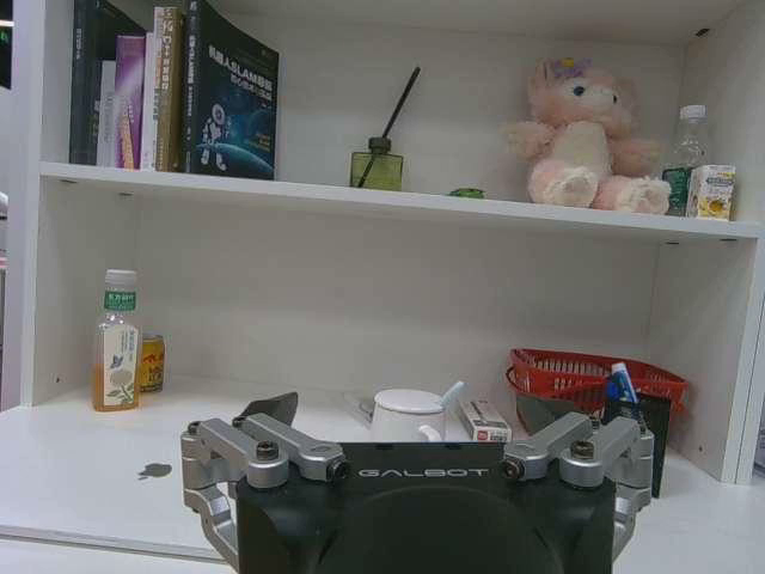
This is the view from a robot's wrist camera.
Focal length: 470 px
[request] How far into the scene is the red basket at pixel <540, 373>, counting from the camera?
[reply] Approximately 68.0 centimetres
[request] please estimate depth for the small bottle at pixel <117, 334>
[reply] Approximately 65.5 centimetres
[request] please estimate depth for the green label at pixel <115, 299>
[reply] Approximately 66.1 centimetres
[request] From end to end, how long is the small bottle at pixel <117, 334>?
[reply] Approximately 19.8 centimetres
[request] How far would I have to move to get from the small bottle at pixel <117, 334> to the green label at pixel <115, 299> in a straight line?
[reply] Approximately 4.9 centimetres
